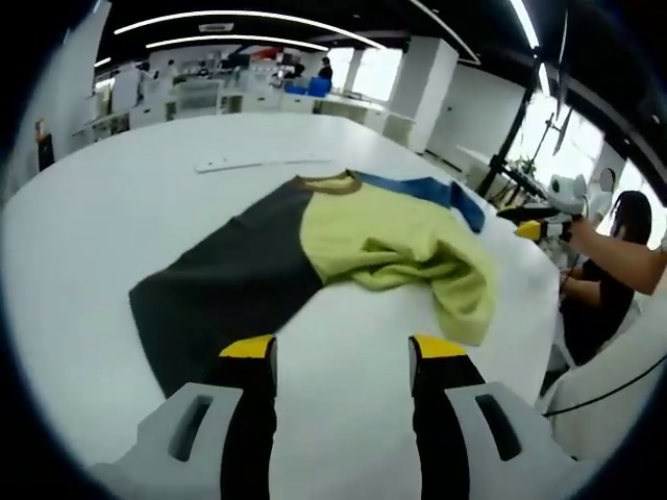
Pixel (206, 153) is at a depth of 38.0 centimeters.
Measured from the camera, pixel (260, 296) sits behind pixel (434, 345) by 8.3 centimeters.
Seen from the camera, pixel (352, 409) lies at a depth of 13.1 centimeters.
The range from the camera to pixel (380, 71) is 394.1 centimeters.
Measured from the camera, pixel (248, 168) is 36.1 centimeters away.
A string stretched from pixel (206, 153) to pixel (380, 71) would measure 544.3 centimeters.
